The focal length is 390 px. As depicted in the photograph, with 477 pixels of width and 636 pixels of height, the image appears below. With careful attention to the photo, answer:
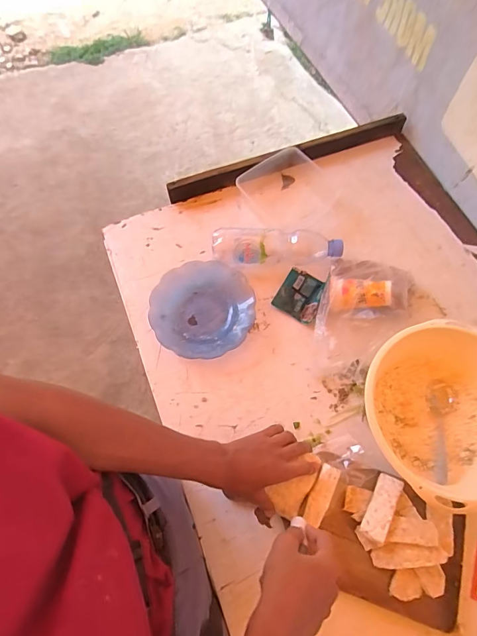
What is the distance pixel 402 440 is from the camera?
59.7 cm

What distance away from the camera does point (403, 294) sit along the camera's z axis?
67.4cm

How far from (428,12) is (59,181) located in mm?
1567

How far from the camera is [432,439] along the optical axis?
1.966 feet

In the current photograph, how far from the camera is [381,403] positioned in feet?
2.006

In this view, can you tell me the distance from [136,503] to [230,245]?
45.5 cm

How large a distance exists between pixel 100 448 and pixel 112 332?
121.0 cm

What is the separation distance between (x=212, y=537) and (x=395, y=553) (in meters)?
0.253

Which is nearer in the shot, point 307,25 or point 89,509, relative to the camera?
point 89,509

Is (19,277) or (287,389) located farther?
(19,277)

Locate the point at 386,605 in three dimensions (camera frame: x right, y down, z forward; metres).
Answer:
(0.197, 0.382, 0.515)

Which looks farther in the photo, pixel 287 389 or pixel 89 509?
pixel 287 389

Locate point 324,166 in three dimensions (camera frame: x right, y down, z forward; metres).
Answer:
(0.191, -0.336, 0.859)

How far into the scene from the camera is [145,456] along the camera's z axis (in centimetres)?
39.5

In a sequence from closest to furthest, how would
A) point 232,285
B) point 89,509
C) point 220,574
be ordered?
1. point 89,509
2. point 220,574
3. point 232,285

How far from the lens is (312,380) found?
25.75 inches

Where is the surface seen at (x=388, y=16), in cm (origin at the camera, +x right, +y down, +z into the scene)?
(32.4, -65.1, 83.5)

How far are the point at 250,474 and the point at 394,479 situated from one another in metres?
0.227

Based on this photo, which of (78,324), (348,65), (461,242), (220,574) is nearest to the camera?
(220,574)

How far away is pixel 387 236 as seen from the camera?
2.535 ft

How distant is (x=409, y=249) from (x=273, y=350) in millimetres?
346

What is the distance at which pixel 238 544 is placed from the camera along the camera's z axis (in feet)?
1.834

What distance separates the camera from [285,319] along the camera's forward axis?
69.9 centimetres
